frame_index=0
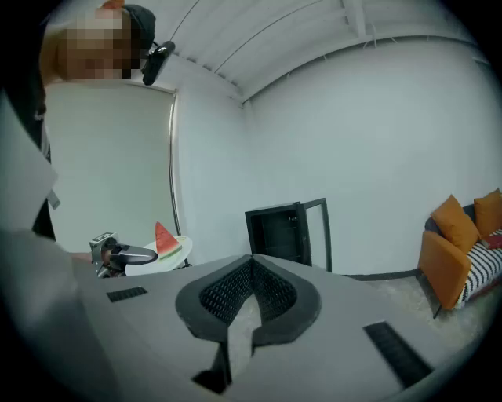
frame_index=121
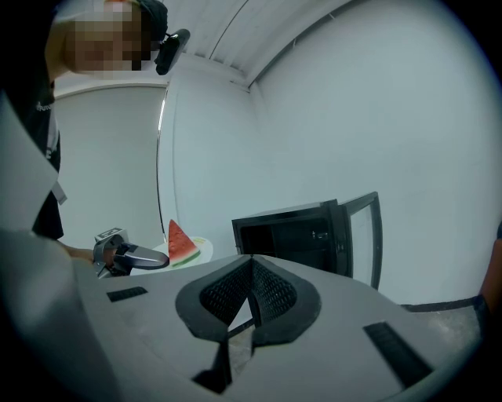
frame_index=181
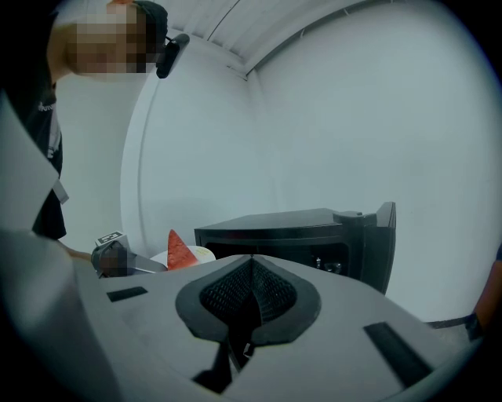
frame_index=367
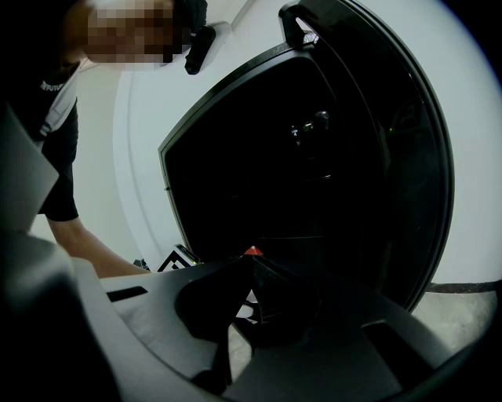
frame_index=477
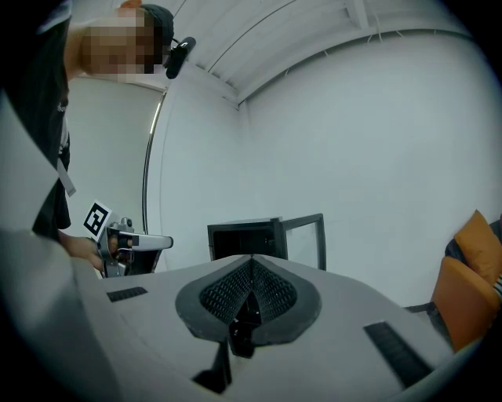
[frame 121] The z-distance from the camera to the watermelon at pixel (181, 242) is 0.190 metres.
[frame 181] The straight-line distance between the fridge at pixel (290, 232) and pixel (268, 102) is 1.221 metres.
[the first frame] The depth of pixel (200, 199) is 1.010 metres.
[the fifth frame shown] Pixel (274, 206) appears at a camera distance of 1.201 metres.
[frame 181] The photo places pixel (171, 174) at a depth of 0.615 metres.
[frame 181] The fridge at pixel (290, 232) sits 0.214 metres from the camera.
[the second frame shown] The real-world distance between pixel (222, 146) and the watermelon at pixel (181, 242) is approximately 0.952 metres.
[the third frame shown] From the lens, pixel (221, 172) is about 0.822 metres away.
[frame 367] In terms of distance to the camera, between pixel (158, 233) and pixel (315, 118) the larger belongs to pixel (158, 233).
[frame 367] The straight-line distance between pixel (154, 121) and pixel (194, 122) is 0.674 metres.
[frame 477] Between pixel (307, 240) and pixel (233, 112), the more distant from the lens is pixel (233, 112).
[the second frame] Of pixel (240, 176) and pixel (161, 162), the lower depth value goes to pixel (161, 162).
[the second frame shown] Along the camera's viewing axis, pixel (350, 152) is 0.661 metres out.
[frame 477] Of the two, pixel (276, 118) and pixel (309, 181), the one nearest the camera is pixel (309, 181).
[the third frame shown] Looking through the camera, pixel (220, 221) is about 0.779 metres away.
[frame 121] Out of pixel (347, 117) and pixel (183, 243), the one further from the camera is pixel (347, 117).
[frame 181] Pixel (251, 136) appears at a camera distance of 1.056 metres.
